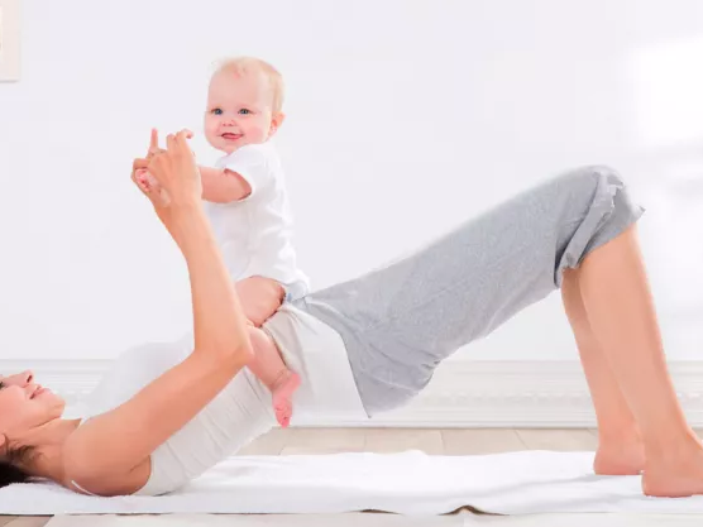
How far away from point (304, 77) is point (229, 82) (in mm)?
1727

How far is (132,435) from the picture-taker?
1.97m

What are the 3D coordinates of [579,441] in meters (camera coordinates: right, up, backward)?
(0.79, -0.61, -3.61)

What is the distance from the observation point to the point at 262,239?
7.76 feet

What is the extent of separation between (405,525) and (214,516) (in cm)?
38

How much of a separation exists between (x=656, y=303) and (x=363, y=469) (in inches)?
73.5

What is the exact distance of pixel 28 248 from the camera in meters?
4.20

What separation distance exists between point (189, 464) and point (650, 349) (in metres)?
0.97

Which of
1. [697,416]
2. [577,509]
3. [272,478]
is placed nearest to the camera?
[577,509]

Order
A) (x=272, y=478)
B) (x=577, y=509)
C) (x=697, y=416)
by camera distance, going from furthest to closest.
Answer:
(x=697, y=416) → (x=272, y=478) → (x=577, y=509)

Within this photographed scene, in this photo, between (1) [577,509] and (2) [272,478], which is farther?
(2) [272,478]

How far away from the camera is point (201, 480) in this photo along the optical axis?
243 cm

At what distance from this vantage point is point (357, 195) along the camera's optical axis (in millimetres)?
4169

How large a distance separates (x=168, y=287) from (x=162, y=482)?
80.4 inches

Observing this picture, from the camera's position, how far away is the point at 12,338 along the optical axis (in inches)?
165

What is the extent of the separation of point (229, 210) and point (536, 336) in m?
2.07

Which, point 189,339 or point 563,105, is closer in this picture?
point 189,339

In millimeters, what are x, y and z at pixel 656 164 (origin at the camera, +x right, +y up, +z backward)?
(1206, 390, -4140)

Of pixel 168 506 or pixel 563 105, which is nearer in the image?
pixel 168 506

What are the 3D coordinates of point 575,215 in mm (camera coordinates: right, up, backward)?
(451, 97, -2106)

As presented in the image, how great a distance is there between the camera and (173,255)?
4167 mm

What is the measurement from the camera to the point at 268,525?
6.33 ft

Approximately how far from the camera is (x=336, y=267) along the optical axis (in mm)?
4164
